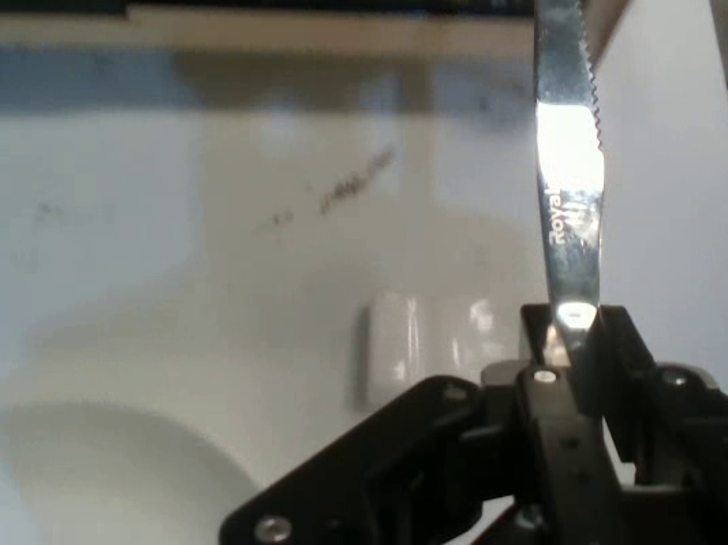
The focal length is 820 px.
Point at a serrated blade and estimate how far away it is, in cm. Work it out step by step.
Location: (566, 149)
Endpoints: (537, 133), (598, 131)
Size in pixels = sqrt((598 - 537)^2 + (133 - 131)^2) = 61 px
Actual size: about 1.4 cm
Depth = focal length * actual size / size in pixels = 820 * 1.4 / 61 = 18.8 cm
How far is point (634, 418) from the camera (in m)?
0.143
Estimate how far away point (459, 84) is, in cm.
40.6
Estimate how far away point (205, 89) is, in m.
0.389
